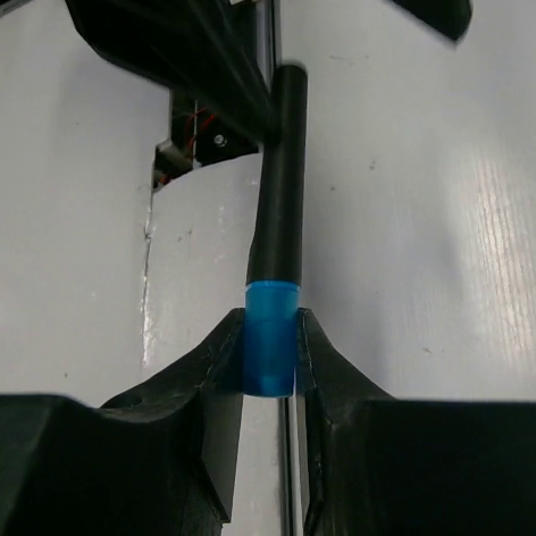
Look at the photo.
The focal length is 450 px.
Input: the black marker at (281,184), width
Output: Roughly 1.5 centimeters.
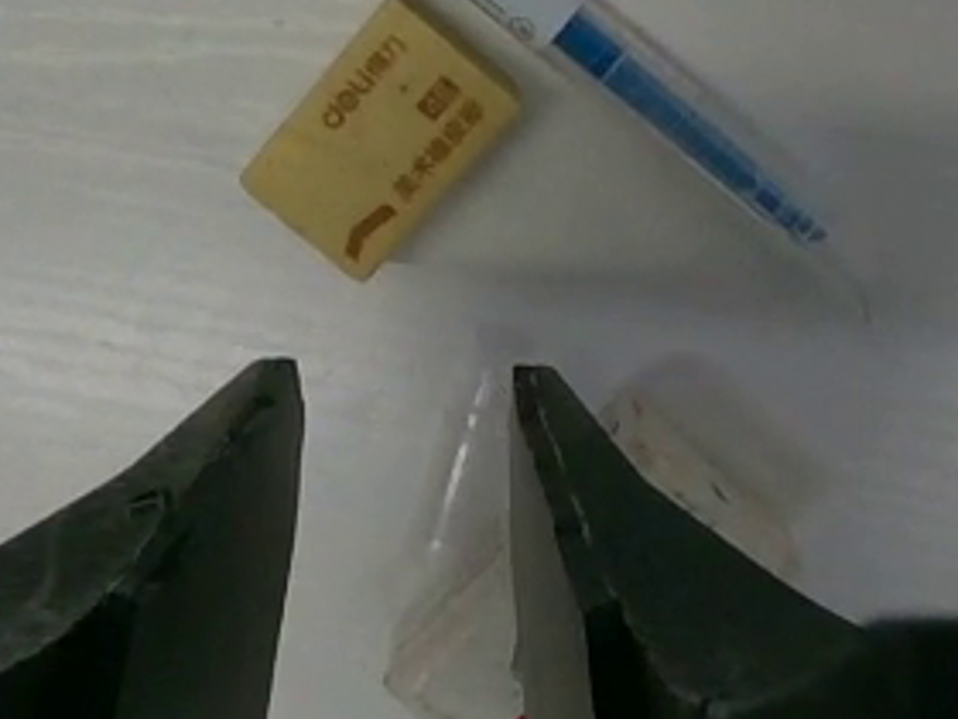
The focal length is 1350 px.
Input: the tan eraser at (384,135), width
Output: Roughly 2.2 centimeters.
